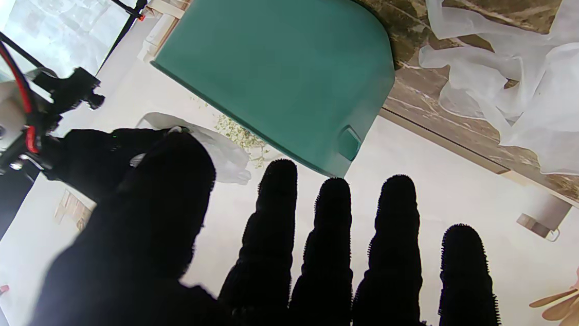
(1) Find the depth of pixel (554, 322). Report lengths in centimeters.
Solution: 39.4 cm
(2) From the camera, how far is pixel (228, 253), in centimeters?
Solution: 68.0 cm
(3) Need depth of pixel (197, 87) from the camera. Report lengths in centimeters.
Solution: 27.9 cm
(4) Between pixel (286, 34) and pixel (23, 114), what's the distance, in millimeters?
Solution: 235 mm
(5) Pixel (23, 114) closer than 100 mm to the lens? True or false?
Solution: false
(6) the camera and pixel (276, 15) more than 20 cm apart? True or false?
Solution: true
